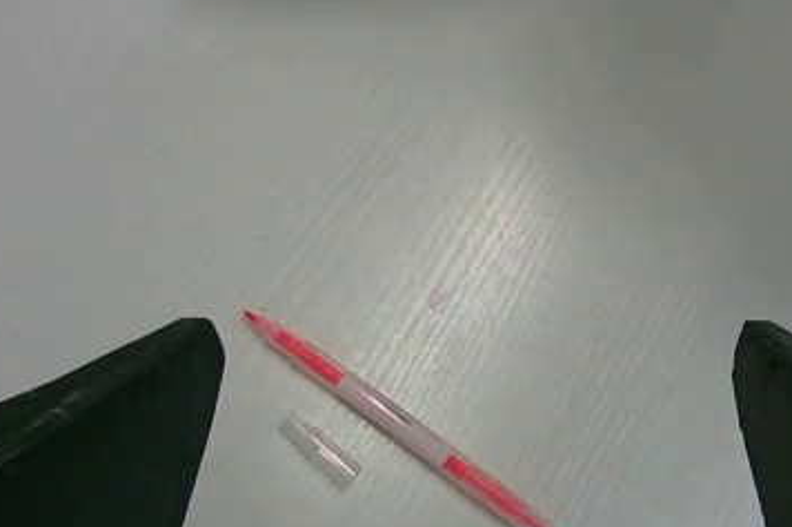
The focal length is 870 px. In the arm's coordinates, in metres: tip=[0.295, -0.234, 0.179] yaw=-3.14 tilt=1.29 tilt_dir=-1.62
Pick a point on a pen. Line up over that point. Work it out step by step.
Pen: pixel (401, 432)
Spot straight below the gripper: (411, 478)
Error right in the image ≈ -0.005 m
Error up in the image ≈ 0.016 m
Image right, in the arm's axes = (cos(yaw), sin(yaw)) = (cos(-3.14), sin(-3.14)) = (-1.000, -0.002)
Image up, in the arm's axes = (-sin(yaw), cos(yaw)) = (0.002, -1.000)
Move = error right × image right + error up × image up = -0.005 × (-1.000, -0.002) + 0.016 × (0.002, -1.000) = (0.005, -0.016) m
New position = tip + move = (0.295, -0.234) + (0.005, -0.016) = (0.300, -0.250) m
Length of the move = √(0.005² + (-0.016)²) = 0.017 m
Lined up already (within 0.02 m)? 0.017 < 0.02, so yes
